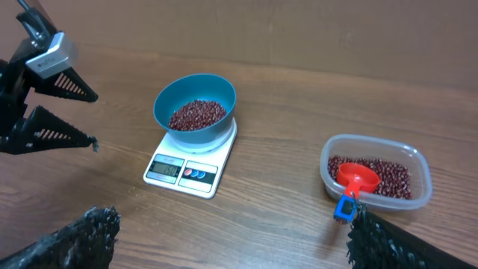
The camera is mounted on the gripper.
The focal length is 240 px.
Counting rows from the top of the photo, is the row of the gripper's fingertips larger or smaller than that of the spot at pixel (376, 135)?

larger

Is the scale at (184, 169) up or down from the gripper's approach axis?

down

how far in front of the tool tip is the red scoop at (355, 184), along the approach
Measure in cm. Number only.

23.0

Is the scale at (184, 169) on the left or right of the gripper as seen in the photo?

left

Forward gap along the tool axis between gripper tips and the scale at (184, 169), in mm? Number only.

337

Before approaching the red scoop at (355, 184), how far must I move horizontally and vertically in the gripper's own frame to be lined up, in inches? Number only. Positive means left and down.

[-7.0, 5.9]

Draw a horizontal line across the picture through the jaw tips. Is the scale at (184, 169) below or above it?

above

